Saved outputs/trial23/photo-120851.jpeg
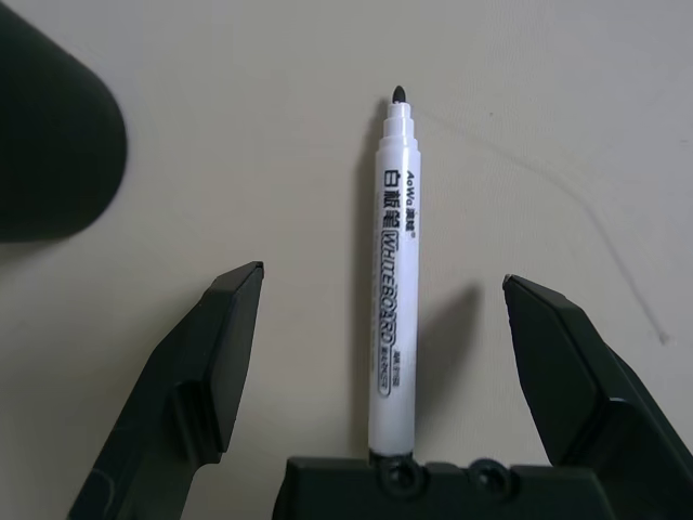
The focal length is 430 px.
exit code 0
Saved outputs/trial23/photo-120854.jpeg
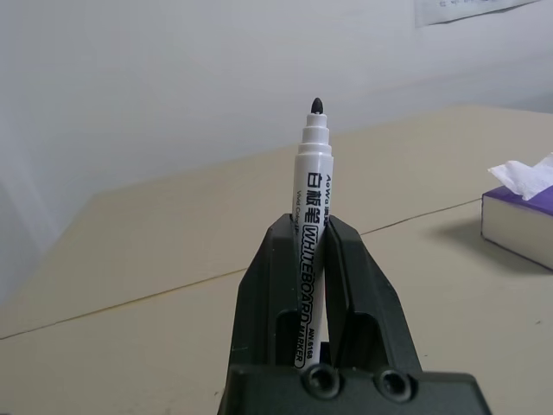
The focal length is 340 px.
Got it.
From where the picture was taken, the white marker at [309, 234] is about 12.1 cm away.
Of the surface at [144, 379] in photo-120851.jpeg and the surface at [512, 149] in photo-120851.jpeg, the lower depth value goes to the surface at [144, 379] in photo-120851.jpeg.
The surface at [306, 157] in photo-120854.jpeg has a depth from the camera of 12.3 cm.
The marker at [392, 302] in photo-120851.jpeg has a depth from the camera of 12.6 cm.
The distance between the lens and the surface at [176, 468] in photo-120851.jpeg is 7.3 cm.
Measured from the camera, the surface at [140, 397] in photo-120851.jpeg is 7.0 cm away.
